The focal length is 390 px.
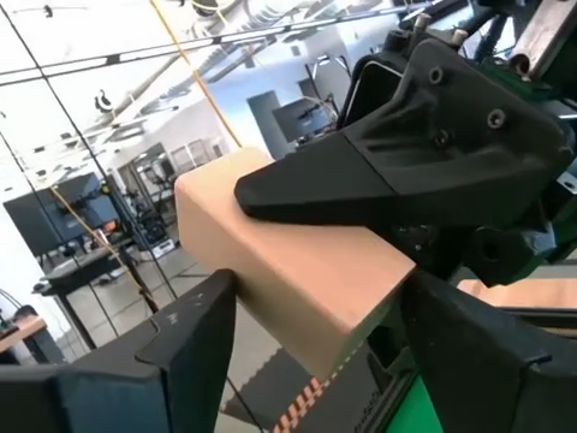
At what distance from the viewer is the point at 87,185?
2669mm

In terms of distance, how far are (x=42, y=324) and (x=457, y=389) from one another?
251.9 cm

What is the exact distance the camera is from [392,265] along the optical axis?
95mm

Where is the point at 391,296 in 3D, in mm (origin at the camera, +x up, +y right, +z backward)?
(-19, 25, -94)

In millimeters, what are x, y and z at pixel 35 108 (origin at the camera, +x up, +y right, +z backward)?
(1060, -2495, -3805)

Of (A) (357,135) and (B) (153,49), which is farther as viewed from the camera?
(B) (153,49)

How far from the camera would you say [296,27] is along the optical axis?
17.097ft

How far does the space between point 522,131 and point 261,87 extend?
5612 mm

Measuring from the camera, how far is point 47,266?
2561 mm

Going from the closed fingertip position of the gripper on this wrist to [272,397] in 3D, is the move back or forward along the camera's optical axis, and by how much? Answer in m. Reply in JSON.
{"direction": "forward", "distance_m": 1.956}

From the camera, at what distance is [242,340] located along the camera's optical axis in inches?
112.77

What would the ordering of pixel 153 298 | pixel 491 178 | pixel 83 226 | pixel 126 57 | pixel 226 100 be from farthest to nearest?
pixel 226 100 → pixel 126 57 → pixel 153 298 → pixel 83 226 → pixel 491 178

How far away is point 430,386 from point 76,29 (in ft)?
15.053

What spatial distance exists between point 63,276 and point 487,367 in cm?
282.7

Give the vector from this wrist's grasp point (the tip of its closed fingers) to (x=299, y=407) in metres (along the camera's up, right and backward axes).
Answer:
(-0.906, 0.045, -1.765)

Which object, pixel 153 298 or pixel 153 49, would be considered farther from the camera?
pixel 153 49

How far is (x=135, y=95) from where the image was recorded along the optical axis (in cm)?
503.6

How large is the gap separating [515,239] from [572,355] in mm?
76

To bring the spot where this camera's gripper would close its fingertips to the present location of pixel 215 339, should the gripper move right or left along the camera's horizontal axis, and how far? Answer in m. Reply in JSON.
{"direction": "left", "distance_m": 0.025}

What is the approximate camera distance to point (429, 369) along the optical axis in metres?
0.091

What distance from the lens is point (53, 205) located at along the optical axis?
247.5 centimetres

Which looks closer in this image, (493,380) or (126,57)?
(493,380)

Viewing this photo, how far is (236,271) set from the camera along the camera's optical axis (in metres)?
0.102

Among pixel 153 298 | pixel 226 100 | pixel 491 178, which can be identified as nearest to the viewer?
pixel 491 178

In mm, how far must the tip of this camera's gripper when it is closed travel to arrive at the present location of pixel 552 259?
90

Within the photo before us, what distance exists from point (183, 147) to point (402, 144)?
5.480 meters

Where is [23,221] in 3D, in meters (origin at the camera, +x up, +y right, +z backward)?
(-0.033, -1.636, -2.377)
